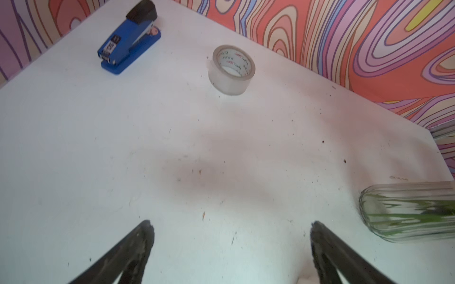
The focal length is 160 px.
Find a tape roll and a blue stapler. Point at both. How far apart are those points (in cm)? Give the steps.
Tape roll: pixel (226, 76), depth: about 31.7 cm
Blue stapler: pixel (131, 38), depth: about 29.0 cm
Difference across the image: about 18.1 cm
Depth difference = 31.7 - 29.0 = 2.7 cm
Distance = sqrt(difference across the image^2 + depth difference^2) = sqrt(18.1^2 + 2.7^2) = 18.3 cm
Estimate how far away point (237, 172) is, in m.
0.286
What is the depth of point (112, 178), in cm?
22.3
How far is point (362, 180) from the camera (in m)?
0.382
